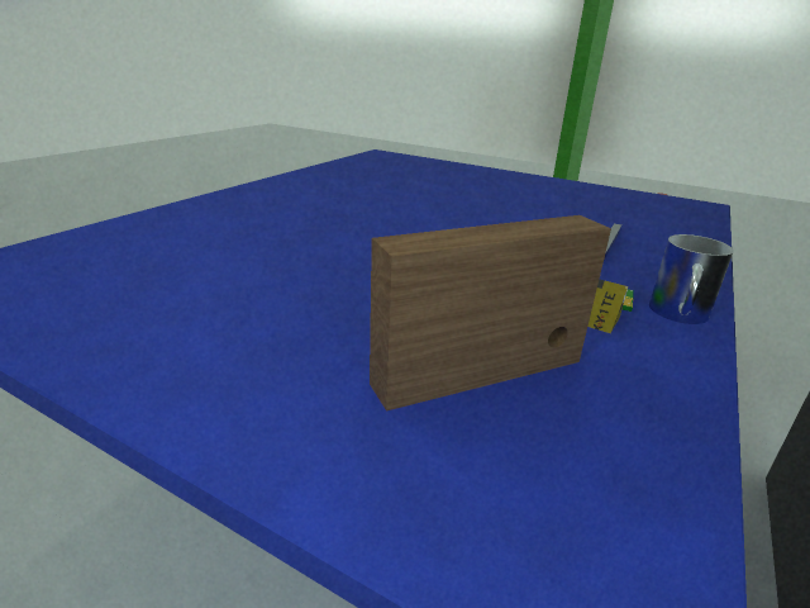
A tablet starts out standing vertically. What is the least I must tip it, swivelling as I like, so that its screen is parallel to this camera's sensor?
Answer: 27 degrees
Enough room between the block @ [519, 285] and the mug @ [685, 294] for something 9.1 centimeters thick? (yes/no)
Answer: Yes
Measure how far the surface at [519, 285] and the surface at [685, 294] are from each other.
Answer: 28.0 centimeters
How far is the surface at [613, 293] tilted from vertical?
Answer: 49 degrees
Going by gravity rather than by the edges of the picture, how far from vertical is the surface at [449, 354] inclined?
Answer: 0 degrees
